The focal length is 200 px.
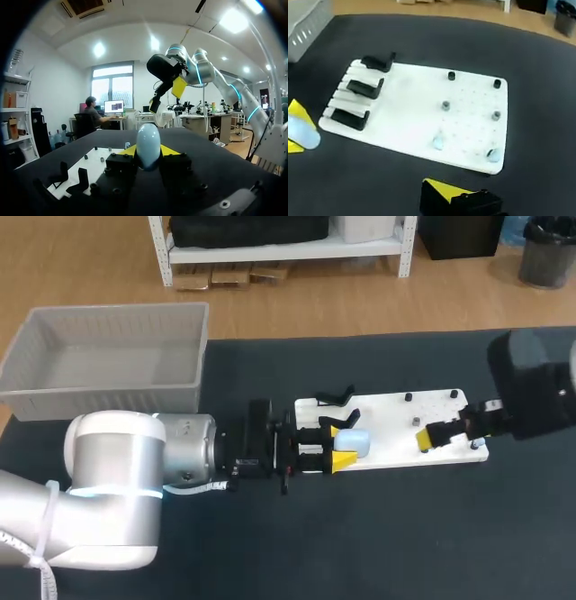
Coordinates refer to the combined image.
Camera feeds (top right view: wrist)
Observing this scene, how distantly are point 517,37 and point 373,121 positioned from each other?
1.184 feet

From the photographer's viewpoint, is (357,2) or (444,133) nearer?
(444,133)

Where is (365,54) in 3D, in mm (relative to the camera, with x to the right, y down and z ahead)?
(-134, -114, 398)

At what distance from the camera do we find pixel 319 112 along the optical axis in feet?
1.053

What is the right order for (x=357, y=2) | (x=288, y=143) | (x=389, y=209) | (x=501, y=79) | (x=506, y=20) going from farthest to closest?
(x=357, y=2) → (x=506, y=20) → (x=501, y=79) → (x=389, y=209) → (x=288, y=143)

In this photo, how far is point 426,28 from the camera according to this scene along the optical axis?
0.436m

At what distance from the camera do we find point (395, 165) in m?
0.271

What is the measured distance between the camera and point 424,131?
0.292 m

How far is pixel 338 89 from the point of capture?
342 millimetres

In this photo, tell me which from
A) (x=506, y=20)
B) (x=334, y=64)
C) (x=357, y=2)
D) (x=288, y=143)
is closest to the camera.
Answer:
(x=288, y=143)

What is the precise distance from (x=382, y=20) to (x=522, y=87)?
0.358 meters

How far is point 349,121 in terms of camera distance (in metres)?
0.281

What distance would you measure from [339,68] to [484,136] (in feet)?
1.001

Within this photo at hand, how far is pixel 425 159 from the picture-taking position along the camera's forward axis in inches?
10.86

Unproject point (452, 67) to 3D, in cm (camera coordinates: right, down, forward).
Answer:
(4.0, -7.1, 36.5)

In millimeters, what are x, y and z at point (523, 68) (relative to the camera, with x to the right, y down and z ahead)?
(184, -72, 362)

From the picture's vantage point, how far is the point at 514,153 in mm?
277

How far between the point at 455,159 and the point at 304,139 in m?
0.190

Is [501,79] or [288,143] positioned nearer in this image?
[288,143]

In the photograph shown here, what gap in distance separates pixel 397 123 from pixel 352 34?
28.3 cm

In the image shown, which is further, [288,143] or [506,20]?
[506,20]

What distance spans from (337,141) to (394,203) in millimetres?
135

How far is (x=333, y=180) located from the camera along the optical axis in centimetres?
25.5
